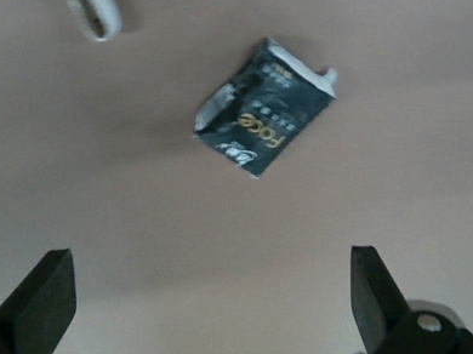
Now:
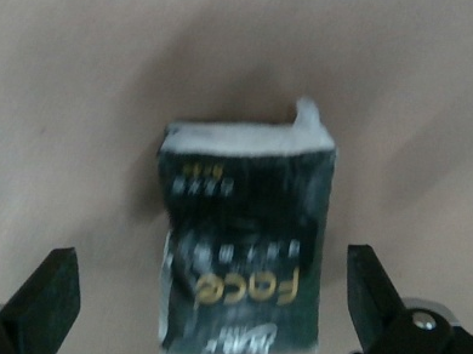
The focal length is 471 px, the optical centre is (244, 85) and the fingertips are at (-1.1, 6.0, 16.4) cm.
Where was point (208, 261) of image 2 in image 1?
[255, 108]
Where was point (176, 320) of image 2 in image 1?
[215, 125]
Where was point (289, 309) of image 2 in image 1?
[266, 151]
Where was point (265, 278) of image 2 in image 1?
[270, 131]
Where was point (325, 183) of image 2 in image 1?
[319, 110]
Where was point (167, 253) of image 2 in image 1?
[228, 94]
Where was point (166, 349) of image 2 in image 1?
[199, 135]
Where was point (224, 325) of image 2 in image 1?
[237, 140]
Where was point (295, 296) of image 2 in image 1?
[273, 147]
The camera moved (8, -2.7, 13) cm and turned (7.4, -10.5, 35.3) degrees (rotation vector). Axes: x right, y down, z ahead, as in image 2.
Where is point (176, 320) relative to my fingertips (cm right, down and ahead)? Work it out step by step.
Match in image 1: (215, 125)
Lens distortion: small
Corrected for the turn = (215, 125) rotated by (-7.4, 10.5, -35.3) degrees = (345, 168)
Disparity in x = 345 − 176 = 169 px
Pixels from centre = 345 − 244 = 101 px
Depth = (focal length × move right − pixels from centre × move ahead) / disparity = (471 × 8 − 101 × 13) / 169 = (3768 − 1313) / 169 = 2455 / 169 = 14.5 cm
Right of the camera = (x − centre x) × depth / focal length = (176 − 244) × 14.5 / 471 = -2.1 cm
Down from the camera = (y − centre y) × depth / focal length = (320 − 85) × 14.5 / 471 = 7.2 cm
From the fingertips = (right, down, depth) − fingertips = (-2.1, 7.2, 14.5) − (-1.1, 6.0, 16.4) = (-1.0, 1.2, -1.9) cm
Between the fingers? maybe
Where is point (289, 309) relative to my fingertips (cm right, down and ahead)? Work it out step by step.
Match in image 1: (266, 151)
Lens distortion: small
Corrected for the turn = (266, 151) rotated by (-7.4, 10.5, -35.3) degrees = (406, 161)
Disparity in y = 161 − 309 = -148 px
Pixels from centre = 161 − 85 = 76 px
Depth = (focal length × move down − pixels from centre × move ahead) / disparity = (471 × (-2.7) − 76 × 13) / (-148) = (-1271.7 − 988) / (-148) = -2259.7 / (-148) = 15.3 cm
Right of the camera = (x − centre x) × depth / focal length = (289 − 244) × 15.3 / 471 = 1.5 cm
Down from the camera = (y − centre y) × depth / focal length = (309 − 85) × 15.3 / 471 = 7.3 cm
From the fingertips = (right, down, depth) − fingertips = (1.5, 7.3, 15.3) − (-1.1, 6.0, 16.4) = (2.6, 1.3, -1.1) cm
Between the fingers? maybe
